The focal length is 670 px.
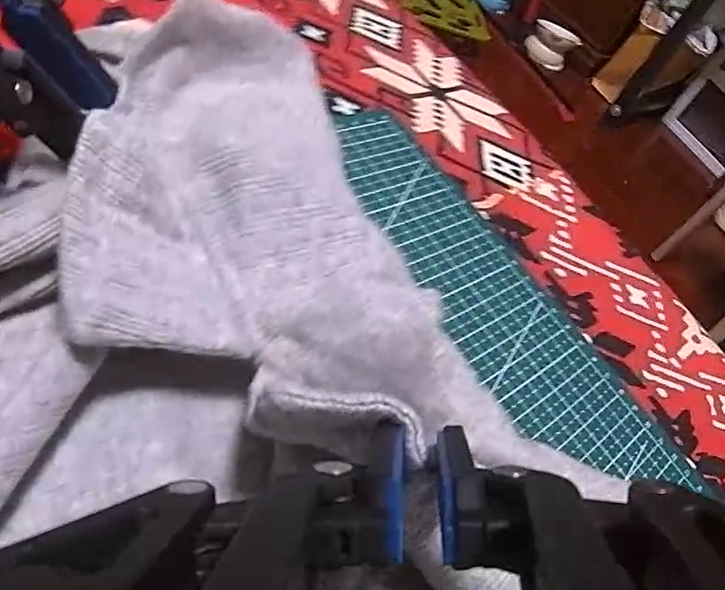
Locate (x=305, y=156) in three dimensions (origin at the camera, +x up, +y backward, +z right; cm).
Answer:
(5.1, -24.5, -2.2)

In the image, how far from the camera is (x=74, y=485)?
17.6 cm

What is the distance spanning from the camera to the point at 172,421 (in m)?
0.198

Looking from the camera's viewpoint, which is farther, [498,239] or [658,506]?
[498,239]

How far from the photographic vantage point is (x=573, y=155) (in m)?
1.403

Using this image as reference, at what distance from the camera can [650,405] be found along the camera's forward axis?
0.964ft

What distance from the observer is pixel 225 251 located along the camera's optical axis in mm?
212

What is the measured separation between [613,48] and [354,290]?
1.660 m

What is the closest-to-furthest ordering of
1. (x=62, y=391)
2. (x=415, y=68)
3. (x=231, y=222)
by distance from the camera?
1. (x=62, y=391)
2. (x=231, y=222)
3. (x=415, y=68)

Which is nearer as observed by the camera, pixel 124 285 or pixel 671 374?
pixel 124 285

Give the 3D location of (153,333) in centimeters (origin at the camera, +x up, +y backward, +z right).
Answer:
(-1.1, -18.5, -6.0)

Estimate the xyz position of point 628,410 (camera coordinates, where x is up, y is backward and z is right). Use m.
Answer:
(-0.053, -0.283, 0.120)

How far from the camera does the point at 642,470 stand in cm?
26.3

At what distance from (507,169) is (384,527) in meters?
0.302

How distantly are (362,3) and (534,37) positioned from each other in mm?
1378

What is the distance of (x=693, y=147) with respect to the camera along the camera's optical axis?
1.678 meters

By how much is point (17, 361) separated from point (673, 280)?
1323 millimetres

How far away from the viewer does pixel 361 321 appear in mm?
186

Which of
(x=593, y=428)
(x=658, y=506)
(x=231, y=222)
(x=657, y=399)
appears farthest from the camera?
(x=657, y=399)

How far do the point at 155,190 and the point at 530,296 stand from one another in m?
0.177

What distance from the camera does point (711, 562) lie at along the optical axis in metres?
0.060

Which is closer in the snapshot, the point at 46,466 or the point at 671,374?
the point at 46,466

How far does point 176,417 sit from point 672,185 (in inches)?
62.13
